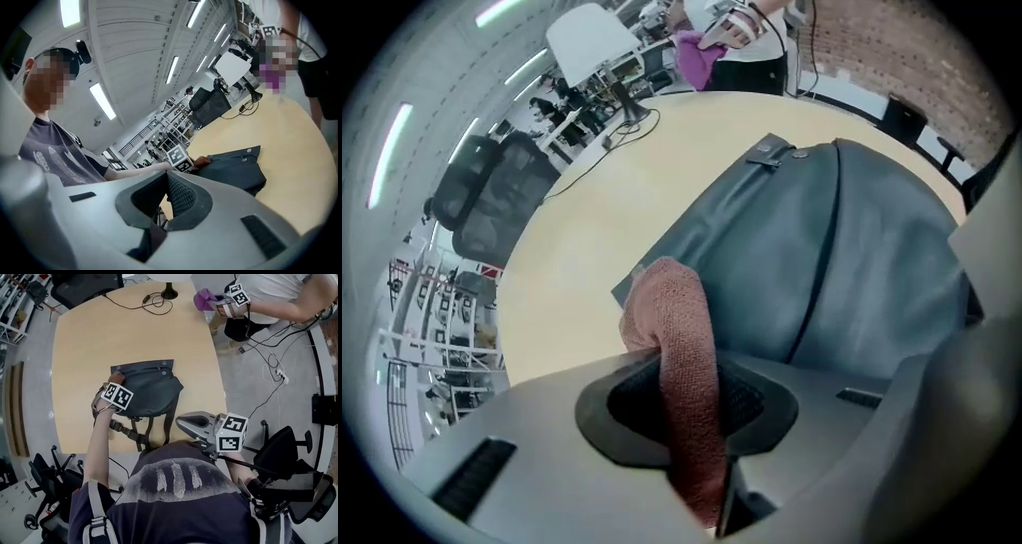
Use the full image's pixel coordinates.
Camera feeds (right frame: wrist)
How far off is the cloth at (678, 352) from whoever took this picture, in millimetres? Approximately 79 millimetres.
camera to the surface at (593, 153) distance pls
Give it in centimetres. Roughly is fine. About 41 centimetres from the camera.
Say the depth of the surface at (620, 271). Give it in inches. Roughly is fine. Somewhere near 8 inches.
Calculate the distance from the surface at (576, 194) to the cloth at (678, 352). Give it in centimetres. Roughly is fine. roughly 44 centimetres
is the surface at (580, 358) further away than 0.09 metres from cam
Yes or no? Yes.
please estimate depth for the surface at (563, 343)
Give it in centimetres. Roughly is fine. The camera is 22 centimetres from the surface at (563, 343).
